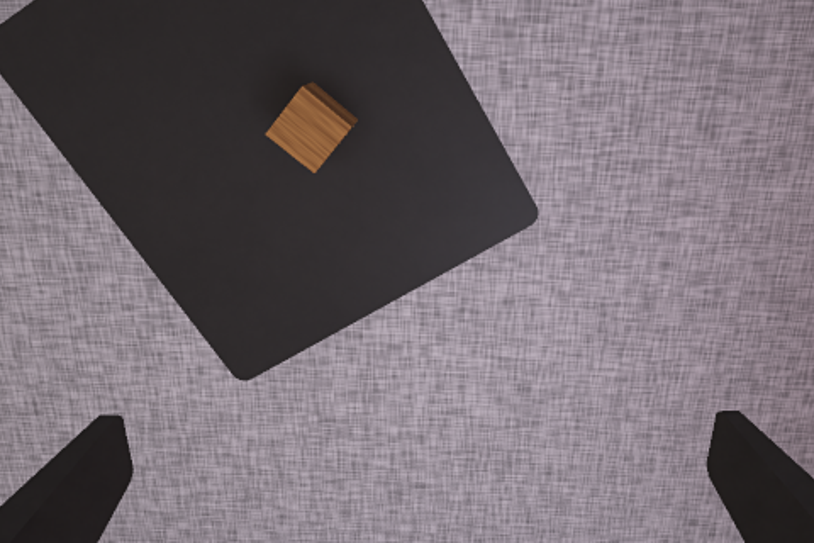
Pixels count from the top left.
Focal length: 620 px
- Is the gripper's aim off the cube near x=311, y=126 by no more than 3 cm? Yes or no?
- no
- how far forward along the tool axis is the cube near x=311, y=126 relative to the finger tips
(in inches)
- The cube near x=311, y=126: 11.0 in.
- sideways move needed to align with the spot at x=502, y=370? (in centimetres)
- From here, 6.2 cm right.
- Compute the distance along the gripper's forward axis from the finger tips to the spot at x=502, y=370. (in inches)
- Estimated 12.1 in.
